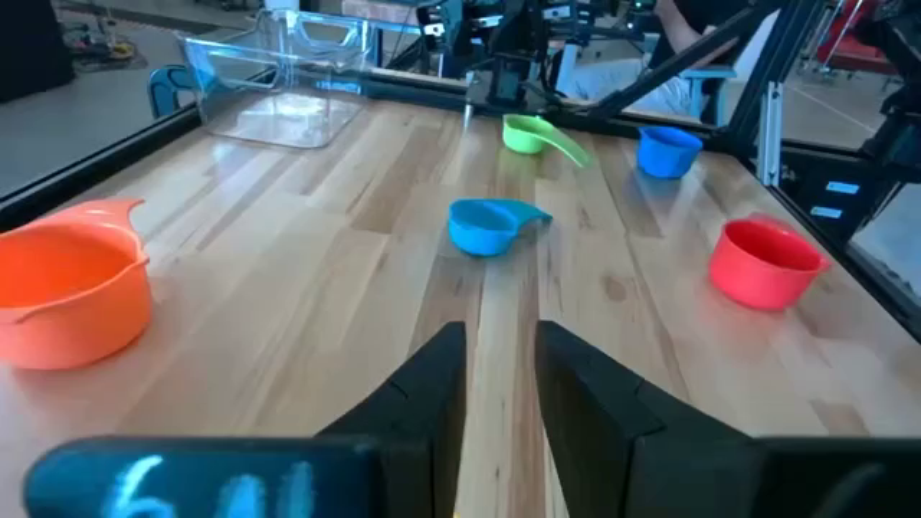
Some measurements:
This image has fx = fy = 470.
After a quarter turn counterclockwise, is the red cup @ 772,278 below or above the orange measuring cup @ 55,266? above
Someone named the side of the red cup @ 772,278 that the orange measuring cup @ 55,266 is on and got it wrong. Which side did they name, left or right? right
